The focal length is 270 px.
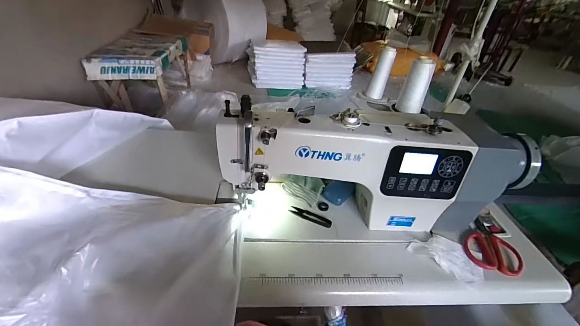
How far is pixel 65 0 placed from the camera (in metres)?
1.756

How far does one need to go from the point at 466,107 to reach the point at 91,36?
2467 mm

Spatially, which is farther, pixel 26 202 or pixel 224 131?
pixel 26 202

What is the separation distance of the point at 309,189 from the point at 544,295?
0.509 meters

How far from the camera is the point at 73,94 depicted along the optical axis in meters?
1.940

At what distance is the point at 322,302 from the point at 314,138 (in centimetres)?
29.0

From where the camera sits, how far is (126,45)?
207.6 centimetres

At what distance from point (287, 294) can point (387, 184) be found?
268mm

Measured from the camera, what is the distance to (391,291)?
49.7cm

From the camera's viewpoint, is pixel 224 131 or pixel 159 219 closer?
pixel 224 131

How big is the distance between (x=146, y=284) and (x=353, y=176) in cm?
40.3

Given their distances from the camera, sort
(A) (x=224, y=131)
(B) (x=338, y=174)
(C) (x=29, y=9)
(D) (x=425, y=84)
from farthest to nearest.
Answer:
(C) (x=29, y=9), (D) (x=425, y=84), (B) (x=338, y=174), (A) (x=224, y=131)

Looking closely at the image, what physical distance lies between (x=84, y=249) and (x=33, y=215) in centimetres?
16.7

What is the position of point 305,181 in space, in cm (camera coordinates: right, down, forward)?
(3.9, 4.6, 69.5)

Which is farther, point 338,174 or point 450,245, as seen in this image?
point 450,245

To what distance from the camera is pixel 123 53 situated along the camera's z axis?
6.735 ft

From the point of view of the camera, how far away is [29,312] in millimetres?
398

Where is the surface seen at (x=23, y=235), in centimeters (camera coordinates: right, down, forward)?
(-46.8, 12.7, 48.1)

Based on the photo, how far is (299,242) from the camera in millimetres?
559

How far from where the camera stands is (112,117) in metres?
0.767

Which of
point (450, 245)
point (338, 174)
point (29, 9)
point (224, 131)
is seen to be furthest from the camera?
point (29, 9)

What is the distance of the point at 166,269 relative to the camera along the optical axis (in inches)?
18.80

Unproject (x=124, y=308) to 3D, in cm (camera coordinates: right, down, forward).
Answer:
(-26.4, 23.2, 43.6)
